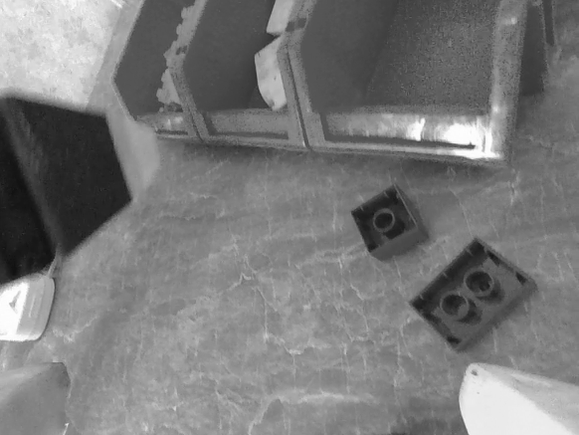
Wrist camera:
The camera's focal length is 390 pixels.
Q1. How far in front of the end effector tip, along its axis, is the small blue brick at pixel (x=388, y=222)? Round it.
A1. 14 centimetres.

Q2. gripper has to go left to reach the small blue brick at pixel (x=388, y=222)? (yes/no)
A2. No.

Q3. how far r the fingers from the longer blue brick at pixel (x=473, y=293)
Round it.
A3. 14 centimetres.

